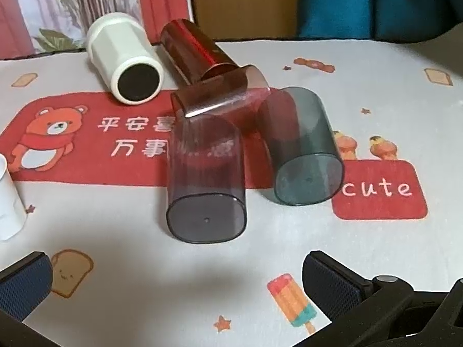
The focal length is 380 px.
- Does a leftward nudge carry the cream cup away from the centre or toward the centre of the image?
- Away from the centre.
- Counting pixel columns from the left edge, does the cream cup come after the middle column?
- No.
